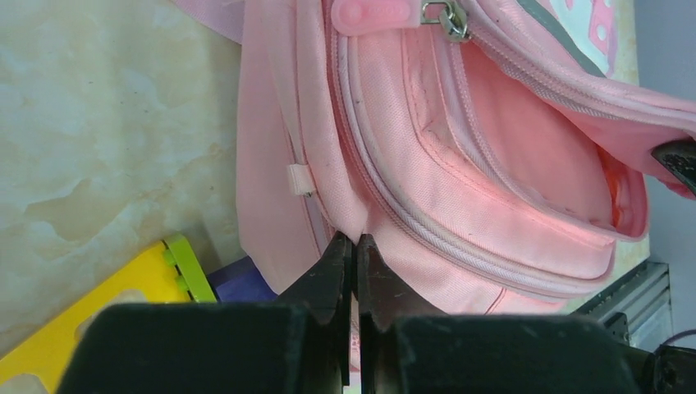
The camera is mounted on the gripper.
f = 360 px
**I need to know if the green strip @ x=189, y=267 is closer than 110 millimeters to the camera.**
no

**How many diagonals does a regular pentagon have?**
A regular pentagon has five diagonals.

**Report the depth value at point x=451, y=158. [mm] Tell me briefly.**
About 142 millimeters.

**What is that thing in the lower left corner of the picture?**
It's a bright yellow object with a green piece at its end, though I can't tell exactly what it is.

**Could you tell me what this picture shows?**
A close-up view from above shows a pink fabric bag with an open zipped pocket lying on a marbled beige surface, with yellow, green and purple objects beside it and a dark gripper at the bottom edge.

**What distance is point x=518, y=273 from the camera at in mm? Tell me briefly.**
Somewhere near 170 millimeters.

